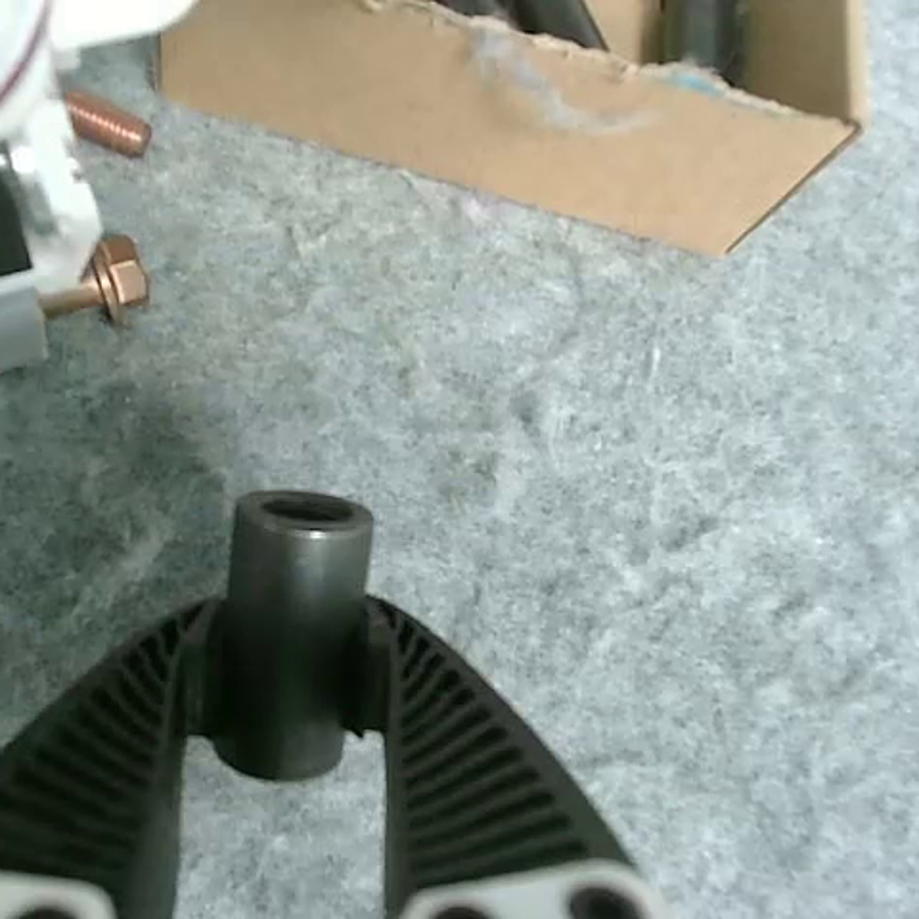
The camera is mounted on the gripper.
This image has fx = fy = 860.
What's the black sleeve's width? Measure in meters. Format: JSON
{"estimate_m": 0.021}
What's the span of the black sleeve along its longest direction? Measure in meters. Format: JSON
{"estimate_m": 0.038}
